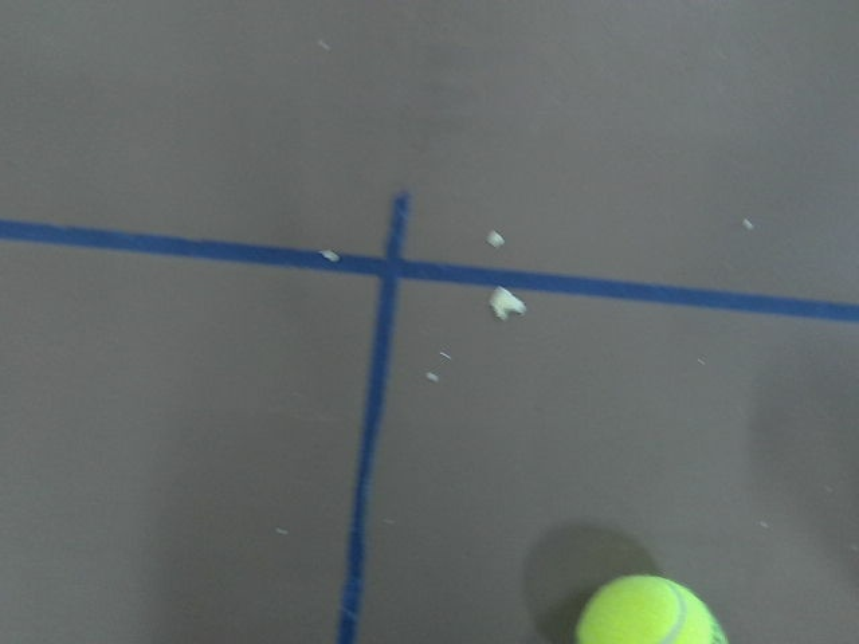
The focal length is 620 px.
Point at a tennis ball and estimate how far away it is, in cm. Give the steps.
Location: (651, 613)
Edge pixels: (583, 609), (709, 609)
Size in pixels = 709 - 583 = 126 px
True size ≈ 6.0 cm
Distance = focal length × true size / size in pixels = 620 × 6.0 / 126 = 29.5 cm
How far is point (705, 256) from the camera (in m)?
0.329
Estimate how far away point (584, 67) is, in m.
0.325
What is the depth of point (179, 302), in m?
0.315
